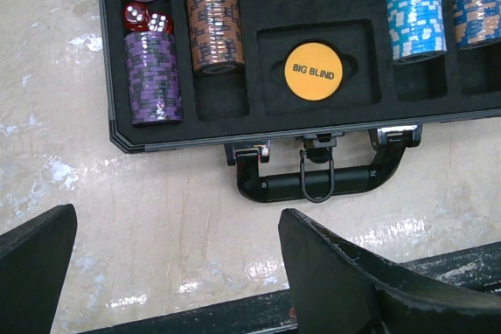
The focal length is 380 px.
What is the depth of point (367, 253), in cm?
9.6
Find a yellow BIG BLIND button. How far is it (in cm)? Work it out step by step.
Position in the image: (312, 71)
Edges: (284, 71), (342, 71)
Apparent span = 342 − 284 = 58 px
Physical span ≈ 4.8 cm
Depth = focal length × physical span / apparent span = 380 × 4.8 / 58 = 31.4 cm
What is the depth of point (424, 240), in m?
0.347
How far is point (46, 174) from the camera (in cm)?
34.9
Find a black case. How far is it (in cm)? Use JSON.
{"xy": [320, 5], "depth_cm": 29.5}
